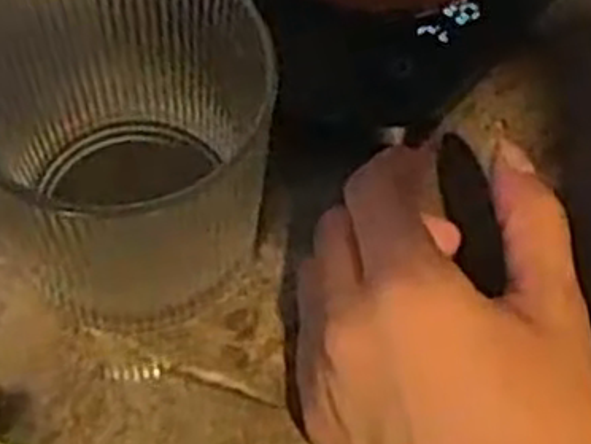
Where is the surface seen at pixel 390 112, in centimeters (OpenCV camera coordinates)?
(3.4, -3.9, 39.2)

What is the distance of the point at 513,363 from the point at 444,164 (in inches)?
4.03

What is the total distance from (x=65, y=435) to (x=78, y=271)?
2.10 inches

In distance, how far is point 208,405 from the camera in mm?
334

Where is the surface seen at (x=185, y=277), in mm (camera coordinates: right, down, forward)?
(-36, 18, 352)

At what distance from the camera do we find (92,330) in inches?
13.47

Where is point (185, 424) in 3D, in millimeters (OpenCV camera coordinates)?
(-34, 62, 331)

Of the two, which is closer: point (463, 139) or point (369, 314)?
point (369, 314)

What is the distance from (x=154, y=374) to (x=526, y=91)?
0.549ft

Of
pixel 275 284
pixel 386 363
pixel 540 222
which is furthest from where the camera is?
pixel 275 284

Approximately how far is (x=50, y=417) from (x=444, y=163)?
157 millimetres

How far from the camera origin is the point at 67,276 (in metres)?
0.348

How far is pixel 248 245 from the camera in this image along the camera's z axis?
1.170ft

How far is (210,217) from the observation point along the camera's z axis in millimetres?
360

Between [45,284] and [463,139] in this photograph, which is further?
[463,139]

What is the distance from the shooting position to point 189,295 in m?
0.350

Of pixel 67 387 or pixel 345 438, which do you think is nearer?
pixel 345 438

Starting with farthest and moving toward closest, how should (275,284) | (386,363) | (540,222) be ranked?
1. (275,284)
2. (540,222)
3. (386,363)

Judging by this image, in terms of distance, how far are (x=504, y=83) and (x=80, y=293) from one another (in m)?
0.169

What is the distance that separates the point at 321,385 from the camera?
0.303 m

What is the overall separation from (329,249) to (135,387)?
0.246 ft

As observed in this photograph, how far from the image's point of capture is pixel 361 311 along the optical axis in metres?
0.295

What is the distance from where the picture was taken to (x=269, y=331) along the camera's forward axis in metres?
0.345
